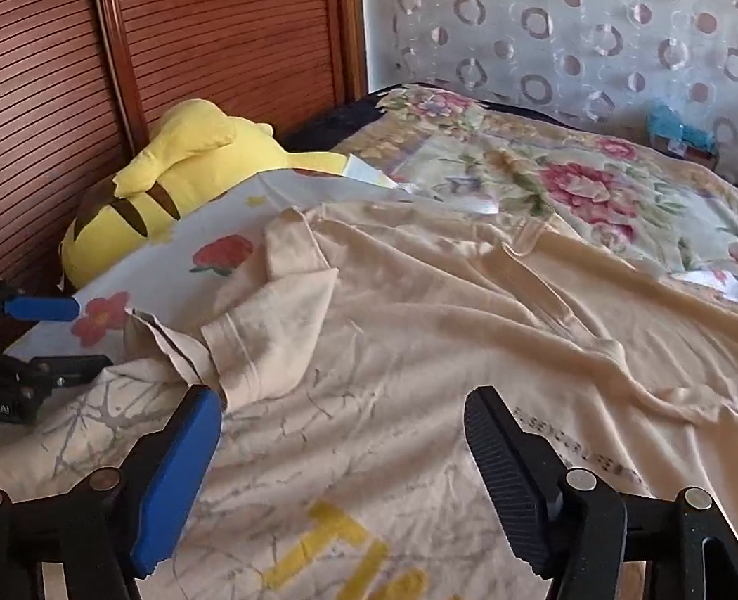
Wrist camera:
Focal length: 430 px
**Question:** Measure the surface at (x=362, y=29) to the surface at (x=540, y=64), straight line. Report lengths in centimetres.
**Answer:** That's roughly 91.2 centimetres.

**Question:** Measure the surface at (x=301, y=380) to the surface at (x=296, y=326), straight line. Report lengths in centimetres.
**Answer:** That's roughly 3.5 centimetres.

**Question:** Measure the surface at (x=211, y=591) to the surface at (x=505, y=449), straight line. Report lengths in centimetres.
**Answer:** That's roughly 13.7 centimetres.

**Question:** Please verify whether the lens is less than 80 centimetres from the surface at (x=540, y=64). True or false?
**Answer:** False

**Question:** Do you think the surface at (x=301, y=380) or the surface at (x=362, y=29) is closer to the camera?
**Answer:** The surface at (x=301, y=380) is in front.

